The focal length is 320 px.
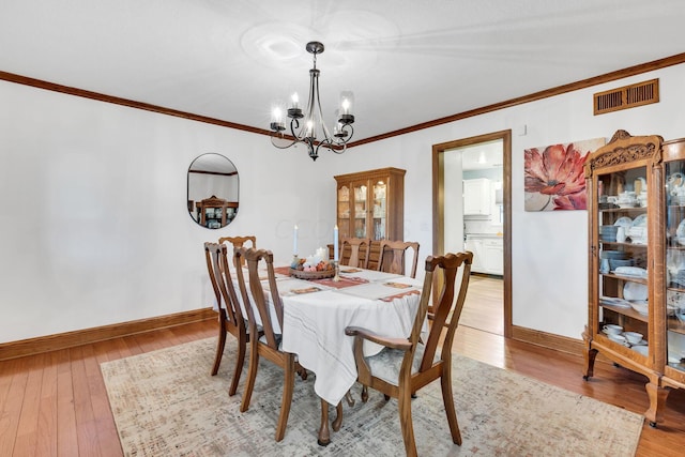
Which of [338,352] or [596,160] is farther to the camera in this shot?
[596,160]

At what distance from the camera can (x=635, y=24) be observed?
81.6 inches

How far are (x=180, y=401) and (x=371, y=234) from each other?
9.86 feet

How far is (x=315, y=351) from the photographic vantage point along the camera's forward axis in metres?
1.69

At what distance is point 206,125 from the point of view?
3.98 m

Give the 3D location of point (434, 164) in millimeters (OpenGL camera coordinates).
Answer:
(1151, 808, -4059)

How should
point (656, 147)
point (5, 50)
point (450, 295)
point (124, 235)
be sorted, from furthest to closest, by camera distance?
point (124, 235) > point (5, 50) > point (656, 147) > point (450, 295)

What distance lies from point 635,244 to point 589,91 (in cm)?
151

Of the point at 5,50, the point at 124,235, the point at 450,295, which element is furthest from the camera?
the point at 124,235

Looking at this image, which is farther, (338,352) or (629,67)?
(629,67)

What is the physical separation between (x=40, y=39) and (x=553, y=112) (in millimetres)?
4229

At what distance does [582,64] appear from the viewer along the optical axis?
8.59 ft

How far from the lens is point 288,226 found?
4762mm

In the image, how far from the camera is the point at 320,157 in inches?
205

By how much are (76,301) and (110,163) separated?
1414 millimetres

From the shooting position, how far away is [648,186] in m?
2.05

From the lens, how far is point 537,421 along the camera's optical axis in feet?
6.33

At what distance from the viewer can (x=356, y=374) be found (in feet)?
5.41

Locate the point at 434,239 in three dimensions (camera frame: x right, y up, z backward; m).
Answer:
(1.16, -0.14, -4.09)

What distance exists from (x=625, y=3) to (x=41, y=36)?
3747mm

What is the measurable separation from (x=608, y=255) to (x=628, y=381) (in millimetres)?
962

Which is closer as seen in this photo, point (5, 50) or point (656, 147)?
point (656, 147)

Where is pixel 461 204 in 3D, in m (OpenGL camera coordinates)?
(1.89, 0.37, -5.10)
